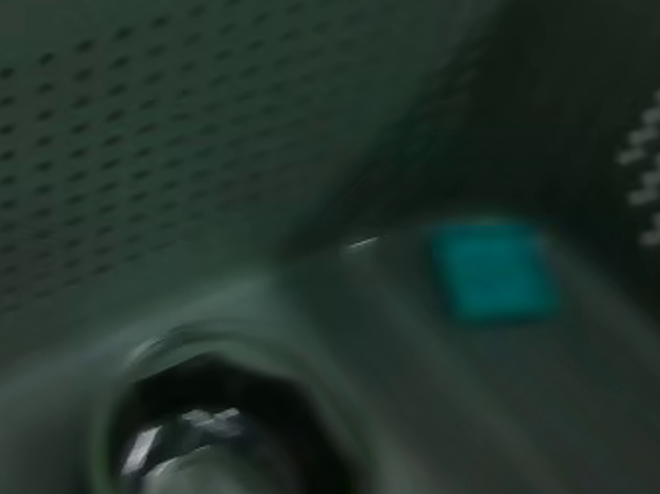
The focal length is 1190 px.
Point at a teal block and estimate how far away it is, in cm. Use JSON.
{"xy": [494, 271], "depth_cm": 39.8}
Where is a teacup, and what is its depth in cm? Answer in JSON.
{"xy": [222, 461], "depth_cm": 33.9}
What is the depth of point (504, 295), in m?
0.39
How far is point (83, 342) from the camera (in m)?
0.37
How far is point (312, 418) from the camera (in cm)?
32.6
